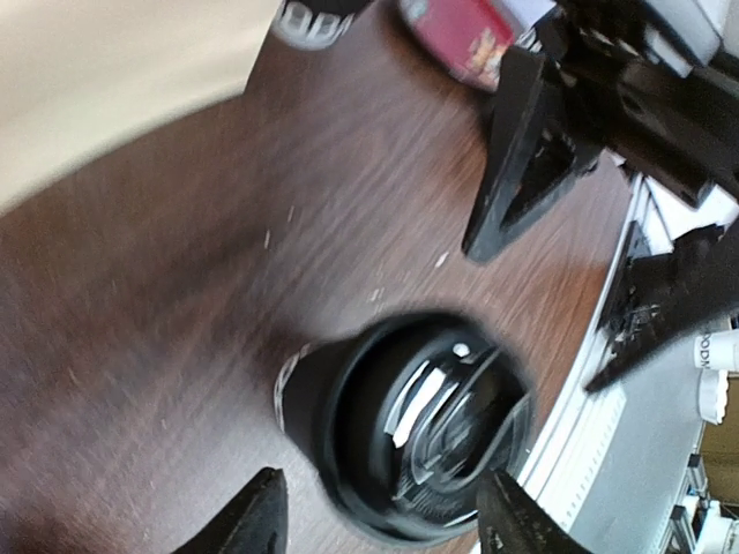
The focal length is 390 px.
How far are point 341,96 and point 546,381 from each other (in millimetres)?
292

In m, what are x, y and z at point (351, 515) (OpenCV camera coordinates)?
(-0.009, 0.070, 0.106)

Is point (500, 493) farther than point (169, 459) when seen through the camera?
No

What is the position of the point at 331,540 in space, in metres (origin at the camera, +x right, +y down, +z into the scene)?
(-0.030, 0.159, 0.209)

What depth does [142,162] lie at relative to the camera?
182 millimetres

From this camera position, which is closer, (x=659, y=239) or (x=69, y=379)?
(x=69, y=379)

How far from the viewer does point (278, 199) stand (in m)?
0.221

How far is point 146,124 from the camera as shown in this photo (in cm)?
18.0

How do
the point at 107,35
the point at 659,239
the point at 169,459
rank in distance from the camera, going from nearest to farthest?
the point at 107,35
the point at 169,459
the point at 659,239

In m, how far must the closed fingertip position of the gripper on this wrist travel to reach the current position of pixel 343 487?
0.018

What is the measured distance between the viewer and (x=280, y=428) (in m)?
0.205

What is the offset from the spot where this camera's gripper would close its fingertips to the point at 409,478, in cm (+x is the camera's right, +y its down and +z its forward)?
(0.8, 0.3, 1.2)

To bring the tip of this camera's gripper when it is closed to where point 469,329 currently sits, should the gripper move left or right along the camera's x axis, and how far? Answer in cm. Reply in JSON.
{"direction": "right", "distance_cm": 2.9}

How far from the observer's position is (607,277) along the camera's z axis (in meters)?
0.404

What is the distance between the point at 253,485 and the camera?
8.1cm

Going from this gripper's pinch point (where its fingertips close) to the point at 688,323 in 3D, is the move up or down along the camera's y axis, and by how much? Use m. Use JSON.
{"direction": "up", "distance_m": 0.044}

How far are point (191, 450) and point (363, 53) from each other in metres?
0.297

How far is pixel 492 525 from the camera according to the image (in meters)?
0.085

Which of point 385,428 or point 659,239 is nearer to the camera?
point 385,428

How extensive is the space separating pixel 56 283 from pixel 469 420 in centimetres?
20.5

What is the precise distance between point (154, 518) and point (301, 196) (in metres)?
0.207

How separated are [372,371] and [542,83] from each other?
10.5cm

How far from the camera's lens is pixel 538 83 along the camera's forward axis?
4.13 inches

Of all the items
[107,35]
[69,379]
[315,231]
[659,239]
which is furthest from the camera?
[659,239]

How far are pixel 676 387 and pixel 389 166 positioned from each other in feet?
1.962

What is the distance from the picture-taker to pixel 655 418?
17.65 inches

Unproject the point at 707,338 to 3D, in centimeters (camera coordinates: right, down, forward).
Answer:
(61.8, 9.4, 54.9)
